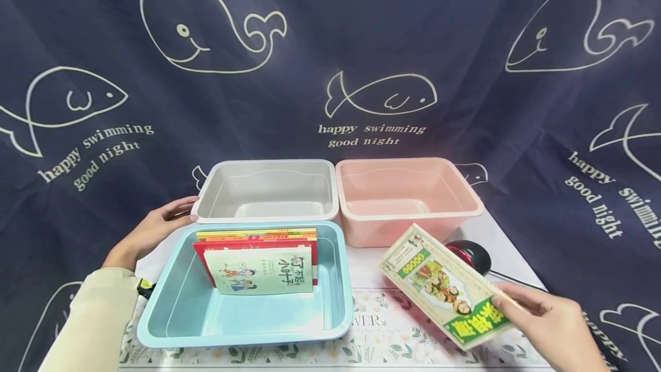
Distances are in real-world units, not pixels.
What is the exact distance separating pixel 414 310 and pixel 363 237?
0.201m

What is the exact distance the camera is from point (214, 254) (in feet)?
1.565

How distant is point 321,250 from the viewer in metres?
0.567

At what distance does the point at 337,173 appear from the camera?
2.036 feet

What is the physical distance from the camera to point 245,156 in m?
0.635

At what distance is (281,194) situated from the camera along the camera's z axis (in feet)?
2.515

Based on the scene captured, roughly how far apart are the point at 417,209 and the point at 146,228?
68.1 centimetres

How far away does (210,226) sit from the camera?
49.9 centimetres

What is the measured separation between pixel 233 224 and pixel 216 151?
24.1cm

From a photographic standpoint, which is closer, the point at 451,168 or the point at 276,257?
the point at 276,257

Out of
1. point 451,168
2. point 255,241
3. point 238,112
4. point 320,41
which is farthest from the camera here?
point 451,168

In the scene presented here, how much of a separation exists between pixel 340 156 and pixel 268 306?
0.431 meters

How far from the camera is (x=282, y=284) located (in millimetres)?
530

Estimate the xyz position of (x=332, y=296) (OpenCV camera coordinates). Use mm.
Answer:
(17, 273, 541)

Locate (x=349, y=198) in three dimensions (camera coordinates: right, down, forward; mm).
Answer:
(76, 44, 756)

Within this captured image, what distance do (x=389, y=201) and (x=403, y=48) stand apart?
1.511 ft

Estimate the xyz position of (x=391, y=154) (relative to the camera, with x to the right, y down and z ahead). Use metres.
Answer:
(0.178, -0.092, 0.651)

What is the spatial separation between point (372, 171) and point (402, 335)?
0.430m

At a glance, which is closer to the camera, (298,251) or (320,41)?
(320,41)

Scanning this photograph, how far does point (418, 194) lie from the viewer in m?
0.725

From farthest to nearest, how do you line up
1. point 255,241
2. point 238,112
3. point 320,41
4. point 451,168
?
point 451,168, point 238,112, point 255,241, point 320,41

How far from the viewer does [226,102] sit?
515 mm

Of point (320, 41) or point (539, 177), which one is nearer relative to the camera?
point (320, 41)
